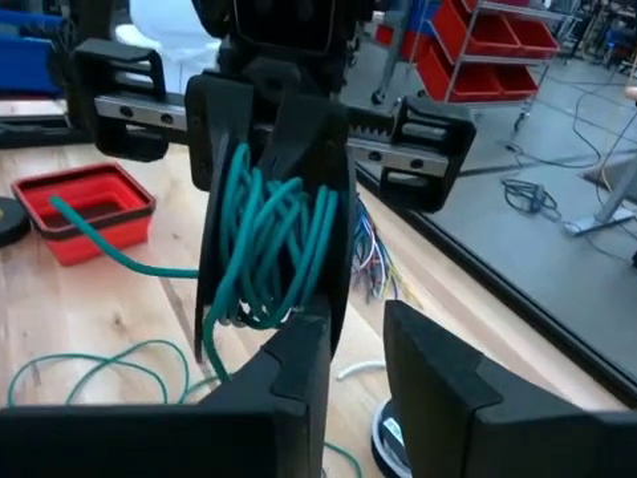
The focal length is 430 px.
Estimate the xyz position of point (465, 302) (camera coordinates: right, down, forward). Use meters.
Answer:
(0.176, 0.075, 0.513)

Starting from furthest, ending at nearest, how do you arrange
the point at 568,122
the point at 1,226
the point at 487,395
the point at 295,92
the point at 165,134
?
1. the point at 568,122
2. the point at 1,226
3. the point at 165,134
4. the point at 295,92
5. the point at 487,395

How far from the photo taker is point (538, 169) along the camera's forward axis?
9.936 feet

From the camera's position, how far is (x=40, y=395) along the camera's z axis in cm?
32.7

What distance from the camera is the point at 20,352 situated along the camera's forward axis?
0.352 m

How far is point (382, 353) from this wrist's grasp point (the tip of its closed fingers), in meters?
0.333

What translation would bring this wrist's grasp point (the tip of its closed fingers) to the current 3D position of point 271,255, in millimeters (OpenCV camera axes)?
(-25, -14, 25)

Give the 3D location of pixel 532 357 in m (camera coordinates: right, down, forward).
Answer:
(0.229, 0.127, 0.457)

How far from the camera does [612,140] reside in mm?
3693

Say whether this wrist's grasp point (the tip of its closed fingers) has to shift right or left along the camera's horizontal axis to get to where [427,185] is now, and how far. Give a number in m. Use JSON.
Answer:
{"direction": "right", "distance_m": 0.046}

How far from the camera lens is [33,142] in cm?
61.4

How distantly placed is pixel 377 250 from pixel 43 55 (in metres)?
1.760

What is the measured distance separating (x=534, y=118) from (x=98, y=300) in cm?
424.2

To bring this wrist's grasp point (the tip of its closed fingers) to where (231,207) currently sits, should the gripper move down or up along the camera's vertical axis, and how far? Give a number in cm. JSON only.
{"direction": "up", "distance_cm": 2.9}

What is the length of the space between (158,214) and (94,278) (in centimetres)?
13.1

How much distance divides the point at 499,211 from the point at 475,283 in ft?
6.646

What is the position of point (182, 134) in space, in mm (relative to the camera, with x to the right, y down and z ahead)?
(-68, -52, 216)

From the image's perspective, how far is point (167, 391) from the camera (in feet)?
1.143

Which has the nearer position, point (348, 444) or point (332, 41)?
point (332, 41)

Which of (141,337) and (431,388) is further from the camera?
(141,337)

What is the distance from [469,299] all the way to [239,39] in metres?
0.424

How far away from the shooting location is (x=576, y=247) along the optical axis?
7.248 feet

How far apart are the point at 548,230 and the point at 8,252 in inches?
96.24

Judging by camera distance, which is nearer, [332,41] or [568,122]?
[332,41]

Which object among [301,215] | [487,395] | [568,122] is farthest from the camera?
[568,122]

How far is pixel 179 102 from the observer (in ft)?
0.675

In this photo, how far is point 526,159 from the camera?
3.135 meters
